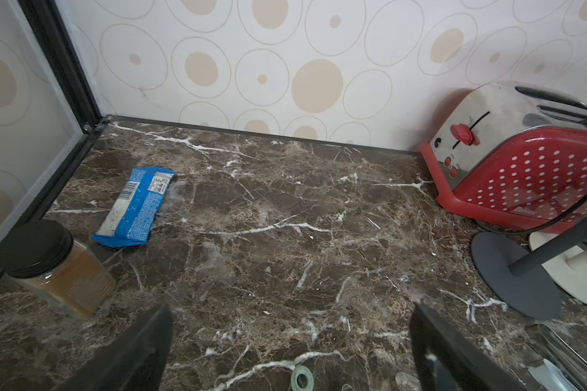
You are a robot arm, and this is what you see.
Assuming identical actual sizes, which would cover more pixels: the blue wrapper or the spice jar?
the spice jar

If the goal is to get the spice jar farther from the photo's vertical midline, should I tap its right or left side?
right

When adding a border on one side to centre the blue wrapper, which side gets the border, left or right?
left

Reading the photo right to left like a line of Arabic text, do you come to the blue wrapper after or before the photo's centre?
after

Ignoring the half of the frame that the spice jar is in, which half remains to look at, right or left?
right

